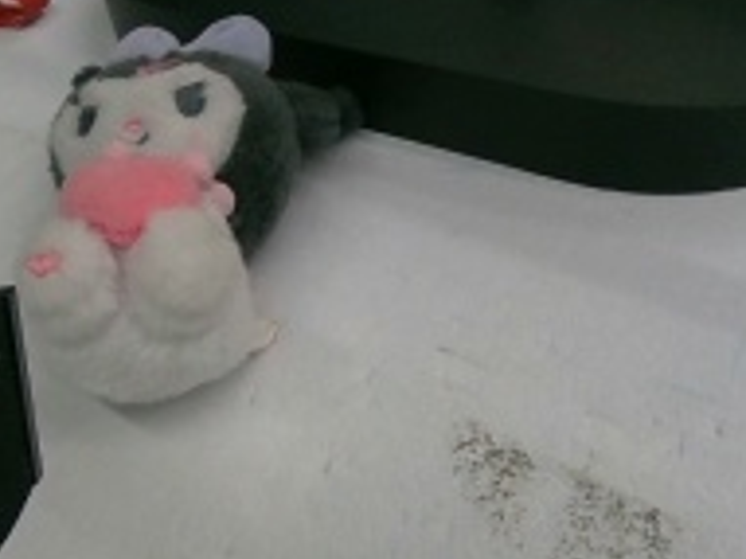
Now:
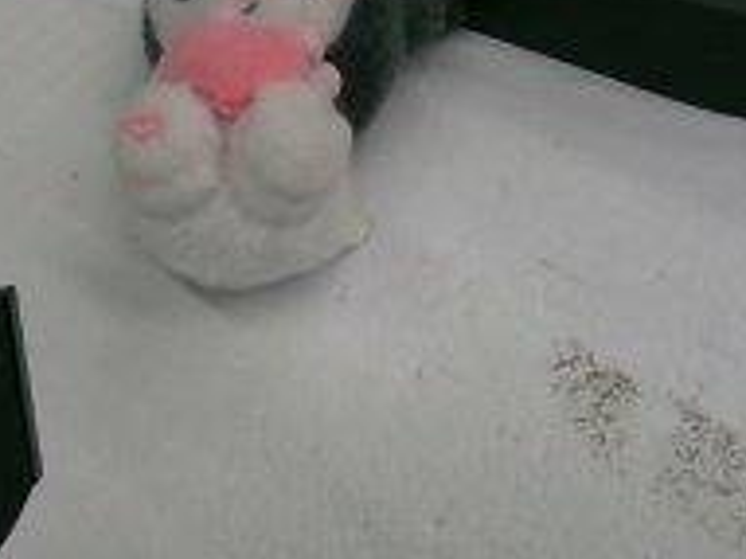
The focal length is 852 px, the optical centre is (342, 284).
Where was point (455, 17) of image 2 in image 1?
[350, 121]
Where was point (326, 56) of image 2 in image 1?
[217, 177]
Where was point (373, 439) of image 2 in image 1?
[285, 537]
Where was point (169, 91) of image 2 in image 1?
[66, 227]
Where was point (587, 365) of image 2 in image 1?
[485, 444]
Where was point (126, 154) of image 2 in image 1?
[28, 290]
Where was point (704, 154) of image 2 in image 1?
[589, 229]
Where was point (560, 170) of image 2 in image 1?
[455, 256]
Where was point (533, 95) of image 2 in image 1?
[428, 187]
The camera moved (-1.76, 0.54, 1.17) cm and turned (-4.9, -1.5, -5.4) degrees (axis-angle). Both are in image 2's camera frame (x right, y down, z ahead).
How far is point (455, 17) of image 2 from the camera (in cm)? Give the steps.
Match in image 1: (350, 121)
Lens distortion: small
Corrected for the turn = (350, 121) rotated by (4.9, 1.5, 5.4) degrees = (392, 47)
Parallax in x = 392 − 455 = -63 px
Pixels from centre = 392 − 342 = 50 px
Depth = (focal length × move right − pixels from centre × move ahead) ÷ parallax = (852 × (-1.76) − 50 × 1.17) ÷ (-63) = (-1499.52 − 58.5) ÷ (-63) = -1558.02 ÷ (-63) = 24.7 cm
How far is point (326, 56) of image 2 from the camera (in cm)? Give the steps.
Match in image 1: (217, 177)
Lens distortion: small
Corrected for the turn = (217, 177) rotated by (4.9, 1.5, 5.4) degrees = (252, 92)
Parallax in x = 252 − 326 = -74 px
Pixels from centre = 252 − 342 = -90 px
Depth = (focal length × move right − pixels from centre × move ahead) ÷ parallax = (852 × (-1.76) − (-90) × 1.17) ÷ (-74) = (-1499.52 − (-105.3)) ÷ (-74) = -1394.22 ÷ (-74) = 18.8 cm
